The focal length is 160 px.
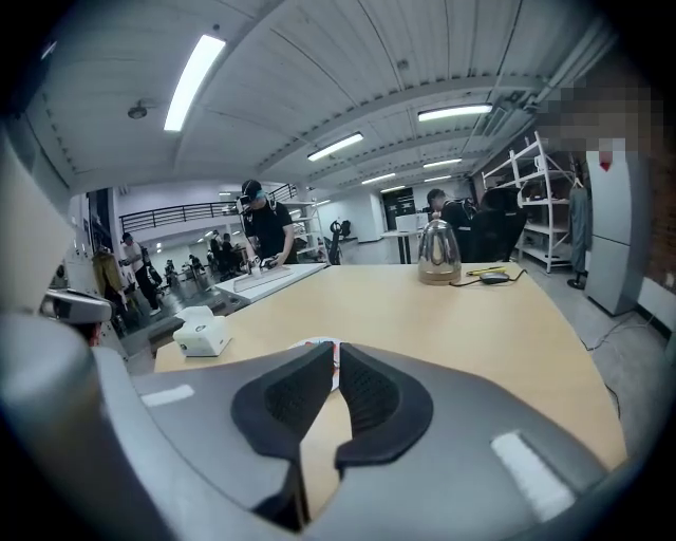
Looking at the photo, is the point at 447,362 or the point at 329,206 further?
the point at 329,206

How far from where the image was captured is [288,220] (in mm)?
1451

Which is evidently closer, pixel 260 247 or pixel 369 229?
pixel 260 247

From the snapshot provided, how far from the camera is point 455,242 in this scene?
1.495ft

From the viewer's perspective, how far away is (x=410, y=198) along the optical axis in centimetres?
464.8

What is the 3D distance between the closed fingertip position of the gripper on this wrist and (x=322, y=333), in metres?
0.295

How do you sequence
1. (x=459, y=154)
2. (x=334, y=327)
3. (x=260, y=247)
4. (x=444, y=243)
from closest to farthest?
1. (x=334, y=327)
2. (x=444, y=243)
3. (x=260, y=247)
4. (x=459, y=154)

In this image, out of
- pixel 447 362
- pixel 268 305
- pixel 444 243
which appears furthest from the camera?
pixel 268 305

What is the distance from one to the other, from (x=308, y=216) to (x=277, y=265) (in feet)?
11.257

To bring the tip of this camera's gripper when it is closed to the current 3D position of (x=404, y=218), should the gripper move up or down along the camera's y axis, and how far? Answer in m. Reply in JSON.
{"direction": "up", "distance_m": 0.786}

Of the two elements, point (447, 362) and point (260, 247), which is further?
point (260, 247)

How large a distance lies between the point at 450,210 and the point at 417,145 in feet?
10.226

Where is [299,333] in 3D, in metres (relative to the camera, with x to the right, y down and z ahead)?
(-0.103, 0.179, 0.391)

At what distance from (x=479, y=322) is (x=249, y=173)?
174.20 inches

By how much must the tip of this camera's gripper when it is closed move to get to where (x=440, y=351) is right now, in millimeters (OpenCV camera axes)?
(192, 104, 133)

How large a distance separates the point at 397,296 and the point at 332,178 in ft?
16.948

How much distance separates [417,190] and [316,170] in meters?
3.295

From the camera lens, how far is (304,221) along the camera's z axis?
4516mm

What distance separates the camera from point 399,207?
4.873 meters

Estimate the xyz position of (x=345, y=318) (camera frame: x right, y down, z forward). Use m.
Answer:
(0.019, 0.148, 0.424)

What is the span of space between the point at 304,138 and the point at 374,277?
299.9 cm

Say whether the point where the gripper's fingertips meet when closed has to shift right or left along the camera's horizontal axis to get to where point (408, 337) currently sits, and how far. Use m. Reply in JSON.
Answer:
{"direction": "right", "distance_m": 0.151}

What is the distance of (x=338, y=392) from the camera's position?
0.689 ft

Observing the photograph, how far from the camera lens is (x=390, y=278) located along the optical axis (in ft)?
2.114

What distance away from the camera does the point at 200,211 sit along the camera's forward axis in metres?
5.162

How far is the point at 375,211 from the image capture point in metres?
4.947

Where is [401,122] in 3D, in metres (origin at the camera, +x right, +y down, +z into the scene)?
(1.217, -2.756, 2.351)
